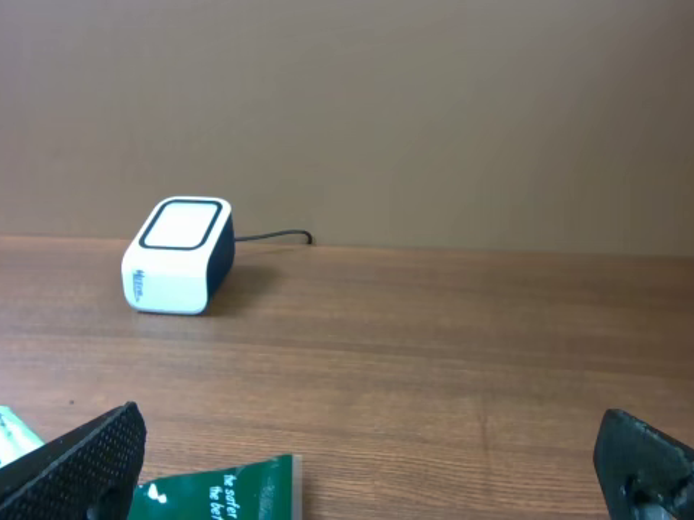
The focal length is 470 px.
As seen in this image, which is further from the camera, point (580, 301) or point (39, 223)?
point (39, 223)

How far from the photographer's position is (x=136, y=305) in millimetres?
482

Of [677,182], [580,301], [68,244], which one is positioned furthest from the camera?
[68,244]

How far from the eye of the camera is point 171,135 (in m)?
0.60

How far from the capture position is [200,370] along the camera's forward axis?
0.40 m

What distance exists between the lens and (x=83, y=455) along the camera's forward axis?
0.08 metres

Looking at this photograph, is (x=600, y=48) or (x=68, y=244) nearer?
(x=600, y=48)

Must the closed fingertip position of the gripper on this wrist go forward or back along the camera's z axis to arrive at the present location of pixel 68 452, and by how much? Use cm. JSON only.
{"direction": "back", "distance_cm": 2.1}

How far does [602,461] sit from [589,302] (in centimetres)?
45.0

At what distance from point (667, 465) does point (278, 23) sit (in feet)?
1.82

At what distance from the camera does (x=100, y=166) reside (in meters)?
0.63

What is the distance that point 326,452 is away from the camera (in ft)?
1.04

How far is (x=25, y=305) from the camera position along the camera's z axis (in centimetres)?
50.8

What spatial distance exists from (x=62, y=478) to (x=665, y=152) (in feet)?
2.10

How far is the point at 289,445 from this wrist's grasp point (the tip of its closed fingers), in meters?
0.25

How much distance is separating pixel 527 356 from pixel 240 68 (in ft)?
1.45

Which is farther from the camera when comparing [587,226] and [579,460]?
[587,226]

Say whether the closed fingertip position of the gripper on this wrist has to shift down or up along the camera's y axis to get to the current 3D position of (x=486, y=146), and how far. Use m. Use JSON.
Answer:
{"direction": "up", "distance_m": 0.171}

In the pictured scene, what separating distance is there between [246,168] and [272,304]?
0.20 m

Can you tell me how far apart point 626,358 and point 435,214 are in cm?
28.1

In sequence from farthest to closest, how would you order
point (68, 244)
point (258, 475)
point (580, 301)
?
point (68, 244) → point (580, 301) → point (258, 475)

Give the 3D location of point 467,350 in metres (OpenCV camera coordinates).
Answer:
(0.110, 0.082, 0.419)

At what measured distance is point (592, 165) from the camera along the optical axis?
54.8 cm

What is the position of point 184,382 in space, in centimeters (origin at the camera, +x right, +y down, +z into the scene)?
(-13.2, 10.0, 38.8)

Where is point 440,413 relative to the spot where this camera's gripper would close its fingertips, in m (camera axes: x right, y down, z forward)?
(0.066, 0.081, 0.253)

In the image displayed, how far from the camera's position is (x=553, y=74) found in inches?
20.08

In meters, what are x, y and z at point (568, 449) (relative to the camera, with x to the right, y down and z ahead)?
(0.152, 0.130, 0.312)
